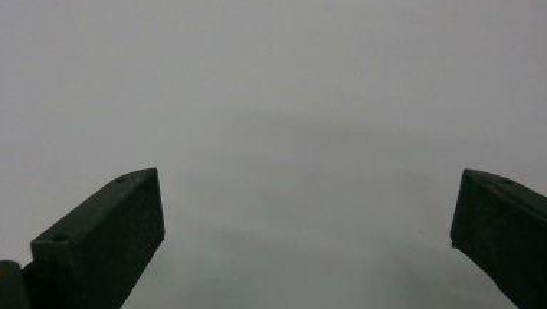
Operator: Which one is deeper in the image, point [226, 7] or point [514, 165]?
Robot: Point [226, 7] is more distant.
Operator: I'd like the distance from the camera to point [156, 308].
Robot: The depth is 4.0 inches.
Operator: point [396, 88] further than 20 inches from cam
Robot: nope
Operator: Quick one: depth of point [386, 144]?
Robot: Point [386, 144] sits about 5.6 inches away.
Operator: Estimate depth: point [369, 69].
Robot: It's about 7.0 inches away.
